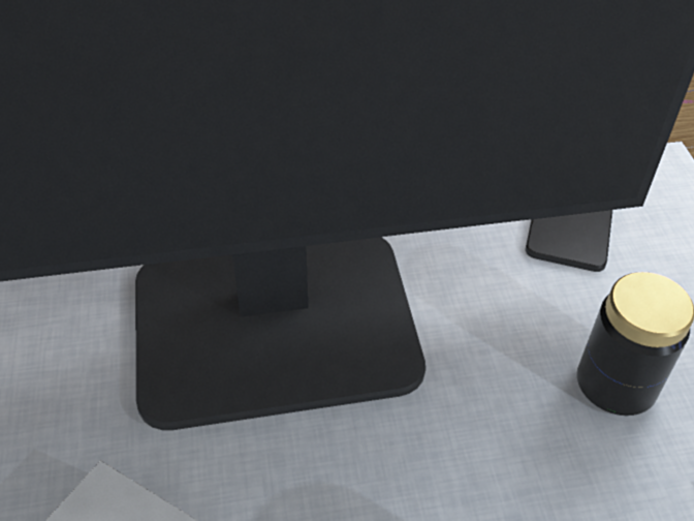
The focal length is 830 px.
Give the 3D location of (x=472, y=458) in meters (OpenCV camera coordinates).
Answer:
(0.091, 0.143, 0.597)

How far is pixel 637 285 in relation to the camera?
57.5cm

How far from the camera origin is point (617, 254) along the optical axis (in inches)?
28.94

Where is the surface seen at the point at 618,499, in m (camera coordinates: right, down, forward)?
(0.190, 0.168, 0.577)

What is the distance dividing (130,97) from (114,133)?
2.9 centimetres

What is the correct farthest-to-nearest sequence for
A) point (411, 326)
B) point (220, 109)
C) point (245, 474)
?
point (411, 326) → point (245, 474) → point (220, 109)

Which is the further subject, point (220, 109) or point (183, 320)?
point (183, 320)

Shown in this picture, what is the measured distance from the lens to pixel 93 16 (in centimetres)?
44.8

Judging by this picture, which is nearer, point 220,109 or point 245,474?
point 220,109

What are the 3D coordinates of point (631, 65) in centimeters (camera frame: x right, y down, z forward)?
(18.6, -12.7, 53.5)

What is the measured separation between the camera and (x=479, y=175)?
585 mm

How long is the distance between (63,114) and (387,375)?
29.9cm

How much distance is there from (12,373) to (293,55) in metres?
0.342

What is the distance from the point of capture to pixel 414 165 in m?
0.568

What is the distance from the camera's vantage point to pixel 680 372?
650 millimetres

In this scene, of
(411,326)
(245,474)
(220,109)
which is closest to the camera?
(220,109)

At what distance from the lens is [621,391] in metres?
0.595

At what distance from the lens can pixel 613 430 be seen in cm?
61.4

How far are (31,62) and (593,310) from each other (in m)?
0.469

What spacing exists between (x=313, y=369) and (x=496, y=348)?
0.149 metres

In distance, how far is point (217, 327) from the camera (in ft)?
2.174

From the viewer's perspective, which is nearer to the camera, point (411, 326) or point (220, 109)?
point (220, 109)

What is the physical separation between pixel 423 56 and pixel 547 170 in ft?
0.478
